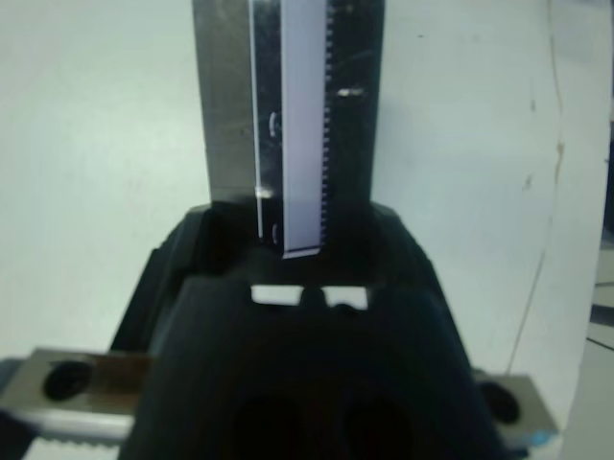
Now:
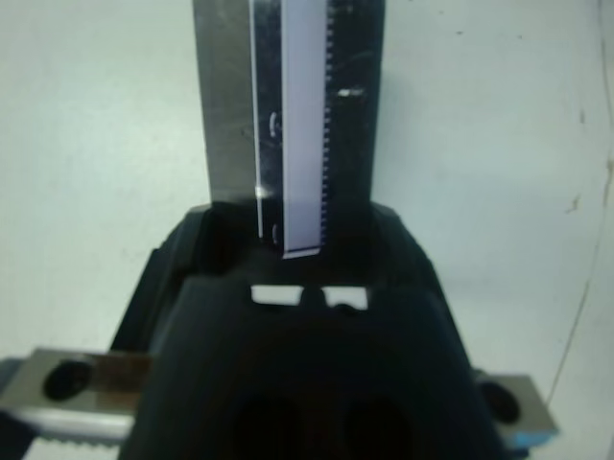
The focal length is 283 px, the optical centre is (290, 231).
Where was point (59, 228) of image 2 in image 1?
[76, 213]
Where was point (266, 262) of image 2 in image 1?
moved
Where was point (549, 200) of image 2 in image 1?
[504, 180]
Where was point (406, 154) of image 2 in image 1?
[377, 143]
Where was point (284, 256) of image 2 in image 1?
moved
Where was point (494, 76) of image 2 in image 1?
[452, 73]
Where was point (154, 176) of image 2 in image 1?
[159, 166]
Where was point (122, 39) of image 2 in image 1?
[127, 47]
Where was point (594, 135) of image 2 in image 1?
[544, 122]
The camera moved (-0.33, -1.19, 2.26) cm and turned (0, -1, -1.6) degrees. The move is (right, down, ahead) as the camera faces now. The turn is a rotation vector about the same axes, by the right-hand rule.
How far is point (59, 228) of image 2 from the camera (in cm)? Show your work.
Match in image 1: (76, 213)
Lens distortion: small
Without the rotation = (76, 213) rotated by (0, 1, 1.6) degrees = (84, 207)
Parallax in x = 84 − 59 = 25 px
Pixels from centre = 84 − 290 = -206 px
Depth = (focal length × move right − pixels from centre × move ahead) ÷ parallax = (283 × (-0.33) − (-206) × 2.26) ÷ 25 = (-93.39 − (-465.56)) ÷ 25 = 372.17 ÷ 25 = 14.9 cm
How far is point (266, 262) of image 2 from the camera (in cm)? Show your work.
Match in image 1: it moved, so can't triangulate
Estimated depth ≈ 10.1 cm
